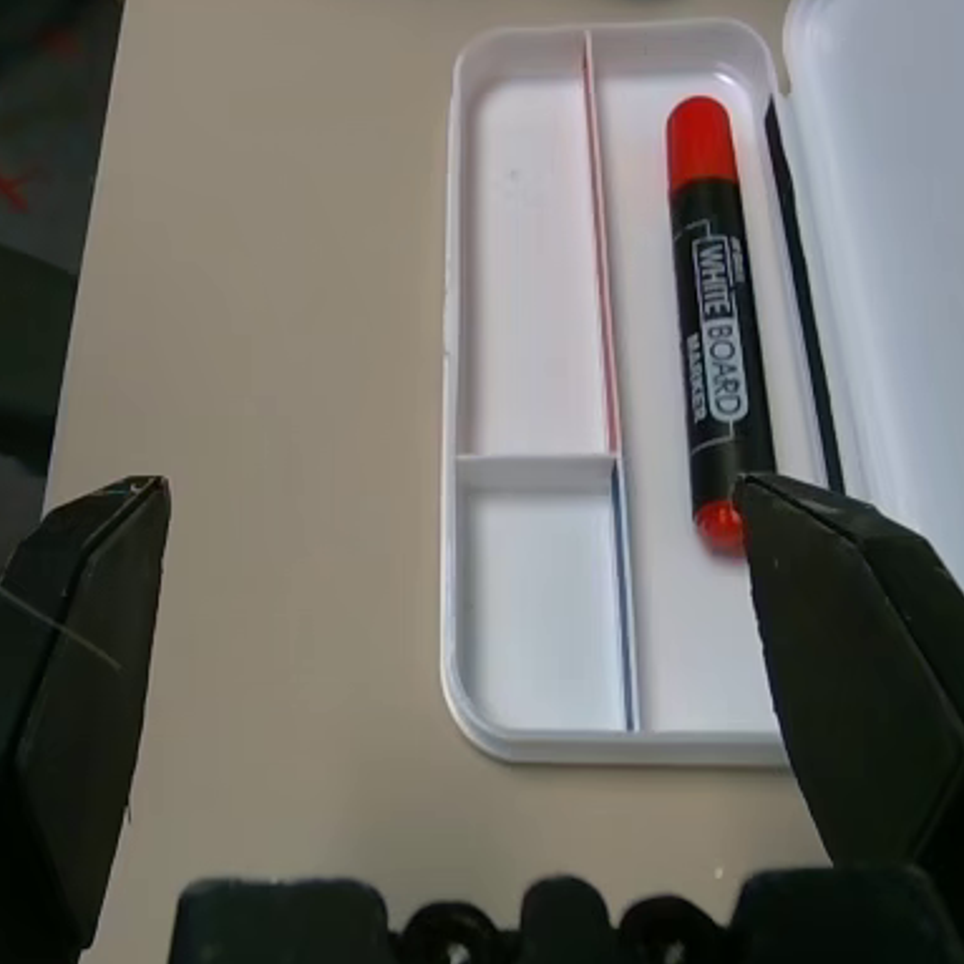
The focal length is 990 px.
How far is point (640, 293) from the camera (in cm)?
24.2
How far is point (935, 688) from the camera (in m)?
0.081
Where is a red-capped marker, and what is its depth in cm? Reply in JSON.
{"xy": [723, 366], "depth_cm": 21.7}
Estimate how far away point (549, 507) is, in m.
0.220
